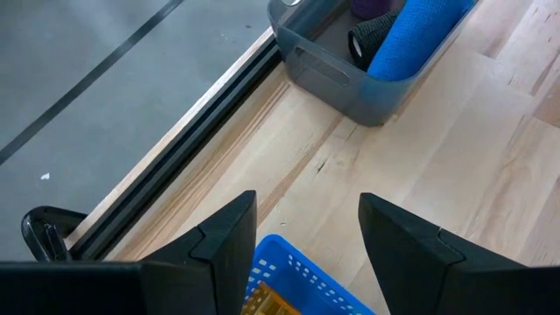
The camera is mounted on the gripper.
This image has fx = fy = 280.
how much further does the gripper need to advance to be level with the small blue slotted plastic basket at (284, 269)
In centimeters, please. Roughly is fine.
Something like 8cm.
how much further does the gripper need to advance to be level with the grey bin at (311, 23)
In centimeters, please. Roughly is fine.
Something like 25cm.
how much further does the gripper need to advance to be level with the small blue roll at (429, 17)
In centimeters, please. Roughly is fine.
Something like 16cm.
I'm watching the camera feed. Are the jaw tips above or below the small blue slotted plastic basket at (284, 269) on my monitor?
In the picture, the jaw tips are above the small blue slotted plastic basket at (284, 269).
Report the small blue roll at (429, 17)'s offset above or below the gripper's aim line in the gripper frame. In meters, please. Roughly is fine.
The TCP, moving up or down in the tool frame to center on the small blue roll at (429, 17), needs to go 0.09m up.
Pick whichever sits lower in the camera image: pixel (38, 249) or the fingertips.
Pixel (38, 249) is lower in the camera image.
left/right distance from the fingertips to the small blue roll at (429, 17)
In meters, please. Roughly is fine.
0.11m to the right to line up with the small blue roll at (429, 17).
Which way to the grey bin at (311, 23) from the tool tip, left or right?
Right!
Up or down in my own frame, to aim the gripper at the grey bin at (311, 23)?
For pointing at the grey bin at (311, 23), the required vertical shift in the gripper's own frame is up.
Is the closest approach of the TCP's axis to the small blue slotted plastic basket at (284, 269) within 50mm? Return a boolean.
False
